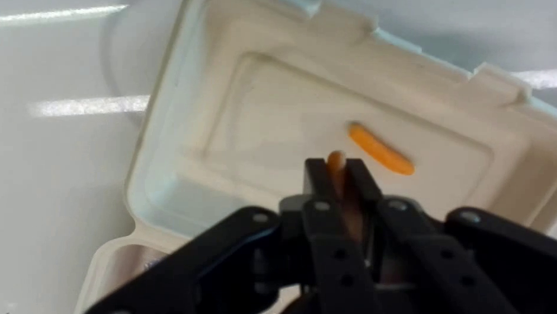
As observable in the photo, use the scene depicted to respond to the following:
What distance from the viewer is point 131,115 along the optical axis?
0.258m

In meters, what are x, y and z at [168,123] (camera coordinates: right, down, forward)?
(-0.063, -0.019, 0.243)

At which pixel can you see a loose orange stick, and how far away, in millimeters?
[381,151], 257 millimeters

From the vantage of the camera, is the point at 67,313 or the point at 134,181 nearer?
the point at 134,181

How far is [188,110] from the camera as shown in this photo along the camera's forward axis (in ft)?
0.819

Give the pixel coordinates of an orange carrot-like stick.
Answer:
(336, 160)

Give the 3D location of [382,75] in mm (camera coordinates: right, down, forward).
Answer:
(56, -44, 239)

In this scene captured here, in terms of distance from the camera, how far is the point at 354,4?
0.227 metres

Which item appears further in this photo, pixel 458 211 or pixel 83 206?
pixel 83 206

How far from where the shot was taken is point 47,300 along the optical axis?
12.98 inches

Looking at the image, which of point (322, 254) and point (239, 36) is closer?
point (322, 254)

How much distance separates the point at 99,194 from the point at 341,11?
192 millimetres

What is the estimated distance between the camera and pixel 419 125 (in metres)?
0.253

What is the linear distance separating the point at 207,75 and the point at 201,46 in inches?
0.64

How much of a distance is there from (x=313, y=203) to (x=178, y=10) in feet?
0.484

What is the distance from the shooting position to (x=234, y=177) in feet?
0.885

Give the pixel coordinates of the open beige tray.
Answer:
[256,121]

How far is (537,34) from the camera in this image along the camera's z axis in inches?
9.19

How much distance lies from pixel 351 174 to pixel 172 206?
0.427ft

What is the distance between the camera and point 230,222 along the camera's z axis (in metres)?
0.118
